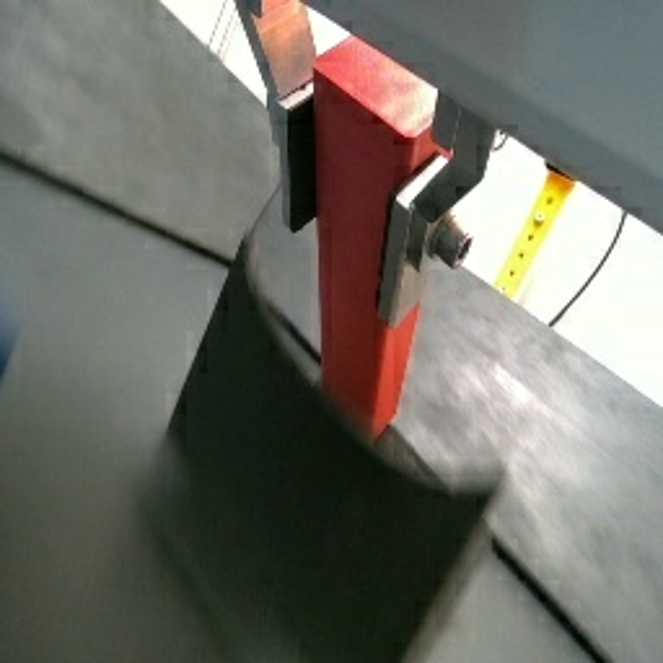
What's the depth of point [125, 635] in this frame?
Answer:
4.1 in
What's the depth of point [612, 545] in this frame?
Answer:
11.9 in
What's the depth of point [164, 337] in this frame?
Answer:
9.8 in
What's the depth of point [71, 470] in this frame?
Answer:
5.2 in
